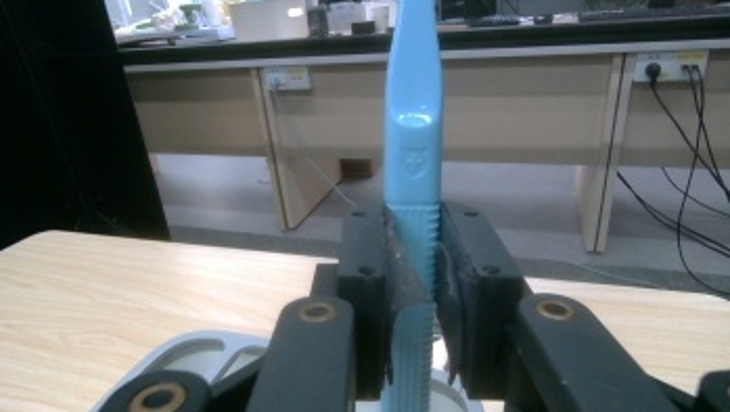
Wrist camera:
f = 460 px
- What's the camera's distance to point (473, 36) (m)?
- roughly 1.02 m
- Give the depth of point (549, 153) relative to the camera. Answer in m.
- roughly 1.40 m
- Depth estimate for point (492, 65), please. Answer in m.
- roughly 1.33 m
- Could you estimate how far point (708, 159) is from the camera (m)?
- roughly 1.28 m
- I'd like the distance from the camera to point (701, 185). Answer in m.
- roughly 1.65 m
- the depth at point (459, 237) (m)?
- roughly 0.09 m
